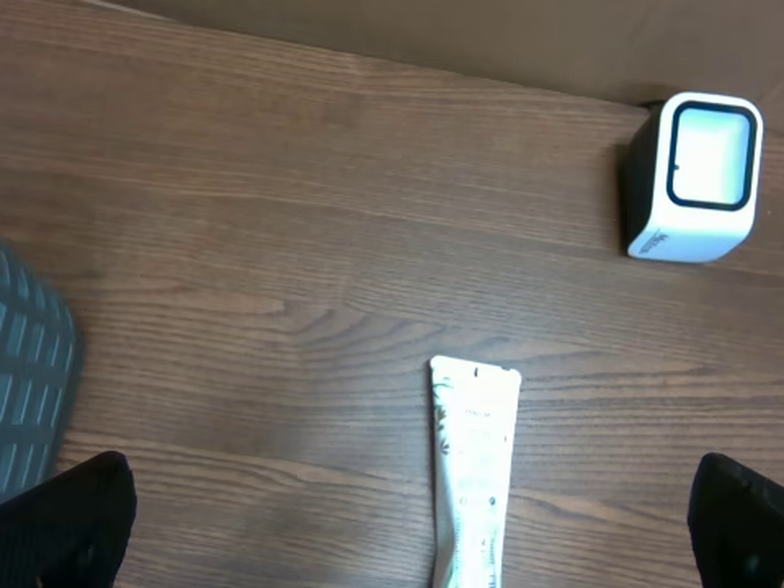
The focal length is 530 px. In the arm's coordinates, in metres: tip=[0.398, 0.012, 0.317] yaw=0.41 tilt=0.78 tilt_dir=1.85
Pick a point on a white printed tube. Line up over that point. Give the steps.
White printed tube: pixel (476, 386)
Going straight down, the gripper lands at: (348, 470)
Offset right in the image ≈ 0.098 m
Offset up in the image ≈ 0.064 m
Image right, in the arm's axes = (cos(yaw), sin(yaw)) = (cos(0.41), sin(0.41)) = (0.917, 0.399)
Image up, in the arm's axes = (-sin(yaw), cos(yaw)) = (-0.399, 0.917)
Move = offset right · image right + offset up · image up = 0.098 · (0.917, 0.399) + 0.064 · (-0.399, 0.917) = (0.064, 0.098) m
New position = tip + move = (0.398, 0.012) + (0.064, 0.098) = (0.462, 0.110) m
Length of the move = √(0.064² + 0.098²) = 0.117 m
Lined up to begin with (within 0.02 m)? 0.117 ≥ 0.02, so no
